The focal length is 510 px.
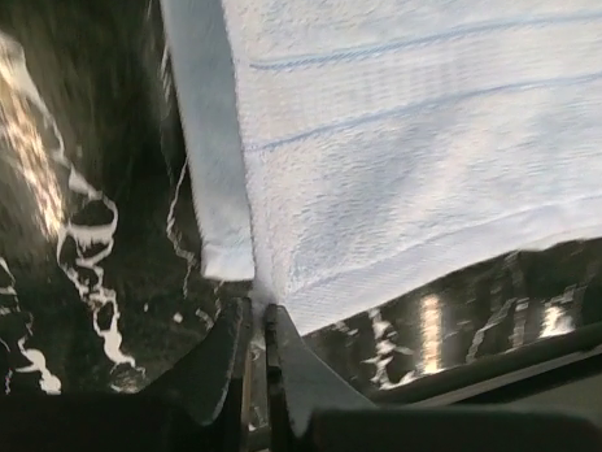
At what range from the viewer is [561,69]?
225 millimetres

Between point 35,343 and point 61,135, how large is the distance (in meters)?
0.091

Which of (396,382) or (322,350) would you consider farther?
(396,382)

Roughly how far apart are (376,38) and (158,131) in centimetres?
8.8

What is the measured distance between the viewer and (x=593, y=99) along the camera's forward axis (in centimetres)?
23.6

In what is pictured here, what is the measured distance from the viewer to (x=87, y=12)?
6.54 inches

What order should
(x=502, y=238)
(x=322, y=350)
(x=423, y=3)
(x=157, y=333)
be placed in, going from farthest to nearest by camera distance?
(x=502, y=238), (x=157, y=333), (x=423, y=3), (x=322, y=350)

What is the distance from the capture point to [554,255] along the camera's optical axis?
10.88 inches

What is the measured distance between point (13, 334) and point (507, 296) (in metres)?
0.245

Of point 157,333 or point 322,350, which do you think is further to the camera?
point 157,333

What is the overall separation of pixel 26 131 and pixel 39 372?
0.349ft

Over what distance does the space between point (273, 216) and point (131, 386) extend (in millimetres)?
116

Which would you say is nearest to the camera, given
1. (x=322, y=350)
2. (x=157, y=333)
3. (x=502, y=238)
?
(x=322, y=350)

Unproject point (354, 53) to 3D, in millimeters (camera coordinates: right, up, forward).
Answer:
(19, 63, 190)

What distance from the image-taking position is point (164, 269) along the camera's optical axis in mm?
211

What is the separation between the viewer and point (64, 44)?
0.550 ft

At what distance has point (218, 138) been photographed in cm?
19.2

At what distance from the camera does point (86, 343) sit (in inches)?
8.40

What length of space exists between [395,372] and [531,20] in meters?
0.179

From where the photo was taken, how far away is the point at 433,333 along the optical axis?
27.3 cm

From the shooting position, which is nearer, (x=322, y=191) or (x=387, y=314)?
(x=322, y=191)

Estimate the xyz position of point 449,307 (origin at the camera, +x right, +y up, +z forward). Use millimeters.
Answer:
(77, -43, 269)

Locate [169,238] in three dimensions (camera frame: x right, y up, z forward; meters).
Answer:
(-0.055, -0.005, 0.206)
